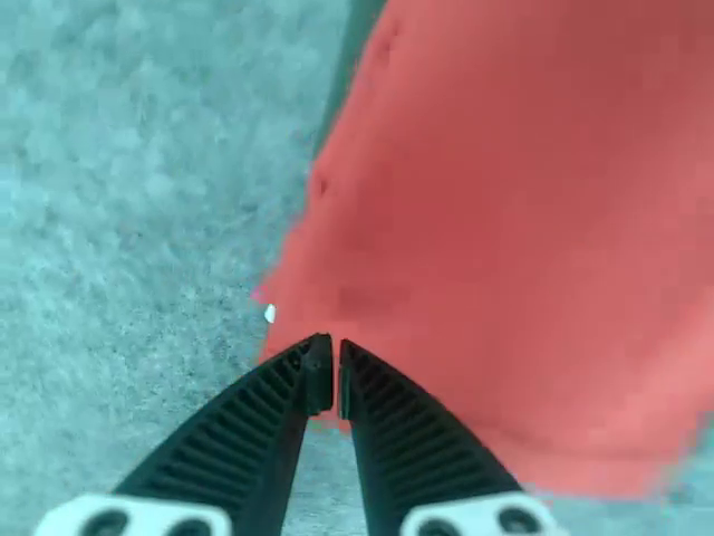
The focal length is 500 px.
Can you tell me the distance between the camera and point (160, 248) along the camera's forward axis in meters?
0.196

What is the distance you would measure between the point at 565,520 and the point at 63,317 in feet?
0.820

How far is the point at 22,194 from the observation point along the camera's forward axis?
0.188 meters

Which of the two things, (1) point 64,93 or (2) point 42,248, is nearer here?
(1) point 64,93

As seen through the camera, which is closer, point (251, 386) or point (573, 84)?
point (251, 386)

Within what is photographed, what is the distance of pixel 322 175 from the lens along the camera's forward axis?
18.5 cm

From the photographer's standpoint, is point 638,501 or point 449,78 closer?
point 449,78

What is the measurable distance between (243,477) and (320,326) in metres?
0.105

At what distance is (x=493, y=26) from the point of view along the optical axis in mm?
165

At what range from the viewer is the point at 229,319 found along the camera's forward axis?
20.7cm

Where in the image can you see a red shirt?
(502, 223)

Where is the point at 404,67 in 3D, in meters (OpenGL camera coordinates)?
(0.012, 0.068, -0.171)

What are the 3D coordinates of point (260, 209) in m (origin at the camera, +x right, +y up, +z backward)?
(-0.041, 0.022, -0.190)

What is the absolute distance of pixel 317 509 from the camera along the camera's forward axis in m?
0.246

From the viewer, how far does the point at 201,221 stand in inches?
7.55

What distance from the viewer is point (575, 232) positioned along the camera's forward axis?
175 millimetres

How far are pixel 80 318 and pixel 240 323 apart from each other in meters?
0.065

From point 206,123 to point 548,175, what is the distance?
120 millimetres
